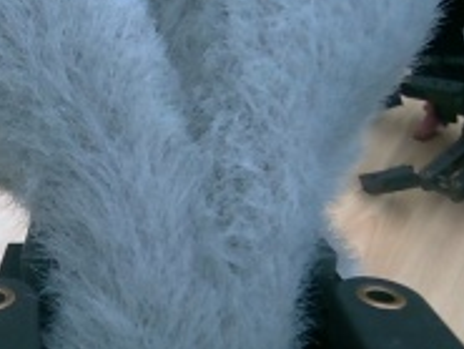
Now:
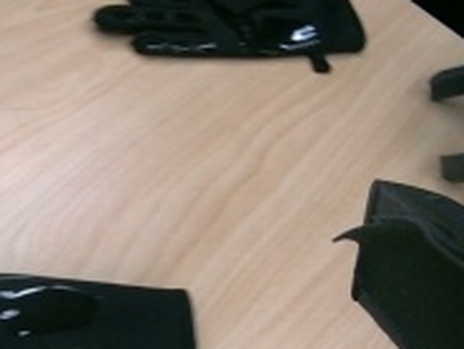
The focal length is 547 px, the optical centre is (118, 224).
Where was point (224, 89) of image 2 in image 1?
hidden
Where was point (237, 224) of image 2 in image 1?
hidden
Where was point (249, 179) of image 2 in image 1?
hidden
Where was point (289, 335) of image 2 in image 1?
hidden
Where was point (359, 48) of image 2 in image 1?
hidden
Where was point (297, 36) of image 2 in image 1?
hidden
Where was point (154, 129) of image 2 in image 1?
hidden
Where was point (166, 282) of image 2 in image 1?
hidden
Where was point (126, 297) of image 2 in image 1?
hidden
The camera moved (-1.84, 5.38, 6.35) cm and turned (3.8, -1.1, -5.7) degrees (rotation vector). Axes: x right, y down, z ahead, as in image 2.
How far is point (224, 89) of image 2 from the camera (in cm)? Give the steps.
Same point in image 1: hidden, so can't triangulate
Estimated depth: about 38.2 cm
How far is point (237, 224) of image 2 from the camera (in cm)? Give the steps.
Same point in image 1: hidden, so can't triangulate
Estimated depth: about 32.5 cm
